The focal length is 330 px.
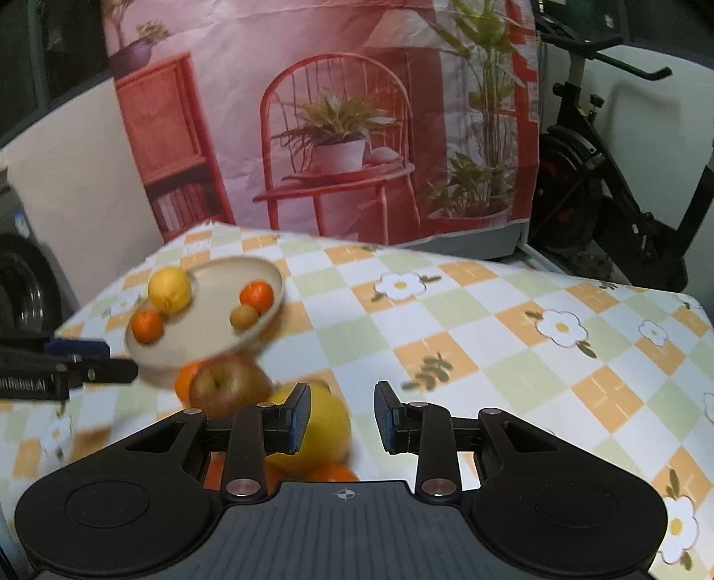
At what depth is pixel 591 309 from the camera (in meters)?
0.29

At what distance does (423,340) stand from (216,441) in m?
0.23

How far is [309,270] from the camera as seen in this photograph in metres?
0.42

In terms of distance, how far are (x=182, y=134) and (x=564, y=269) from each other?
134.6cm

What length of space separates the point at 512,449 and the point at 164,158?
89.4 centimetres

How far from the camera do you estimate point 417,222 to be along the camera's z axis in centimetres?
100.5

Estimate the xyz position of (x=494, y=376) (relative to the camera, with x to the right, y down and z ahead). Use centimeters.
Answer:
(12.4, 5.3, 24.8)

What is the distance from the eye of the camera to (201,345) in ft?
1.07

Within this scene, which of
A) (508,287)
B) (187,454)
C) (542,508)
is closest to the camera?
(542,508)

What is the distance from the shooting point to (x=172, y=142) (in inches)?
26.55

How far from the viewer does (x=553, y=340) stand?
0.27 m

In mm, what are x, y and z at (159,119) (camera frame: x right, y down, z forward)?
(-445, -470, 629)

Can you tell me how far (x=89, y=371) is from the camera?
162 mm

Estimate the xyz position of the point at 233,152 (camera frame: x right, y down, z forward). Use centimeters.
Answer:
(-27.2, -40.2, 74.6)

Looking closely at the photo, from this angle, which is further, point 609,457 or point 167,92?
point 167,92

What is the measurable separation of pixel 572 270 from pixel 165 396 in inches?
53.85

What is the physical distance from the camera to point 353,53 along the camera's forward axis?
66.1 centimetres

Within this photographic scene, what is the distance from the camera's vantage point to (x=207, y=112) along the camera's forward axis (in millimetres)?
661

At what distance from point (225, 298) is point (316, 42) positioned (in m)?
0.70

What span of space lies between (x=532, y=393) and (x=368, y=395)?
13.2 centimetres

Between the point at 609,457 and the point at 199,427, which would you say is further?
the point at 609,457

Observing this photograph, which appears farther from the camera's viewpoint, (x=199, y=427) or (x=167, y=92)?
(x=167, y=92)

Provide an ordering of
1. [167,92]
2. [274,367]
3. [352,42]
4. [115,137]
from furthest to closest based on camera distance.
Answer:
1. [115,137]
2. [352,42]
3. [167,92]
4. [274,367]
